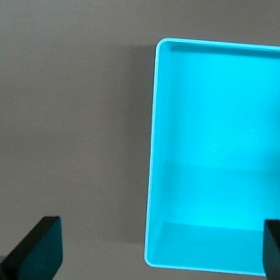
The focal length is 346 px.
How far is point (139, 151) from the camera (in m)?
0.555
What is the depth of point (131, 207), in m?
0.575
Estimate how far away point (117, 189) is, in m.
0.569
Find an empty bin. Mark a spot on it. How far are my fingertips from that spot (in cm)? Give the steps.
Where the fingertips would meet: at (165, 226), depth ≈ 16.4 cm
Empty bin: at (249, 144), depth ≈ 54.4 cm
Ahead = object depth − fingertip depth = 54.4 − 16.4 = 38.0 cm
Right of the fingertips ≈ 10.6 cm
Down from the fingertips ≈ 0.9 cm
Total distance = √(ahead² + right² + down²) = √(38.0² + 10.6² + 0.9²) = 39.5 cm
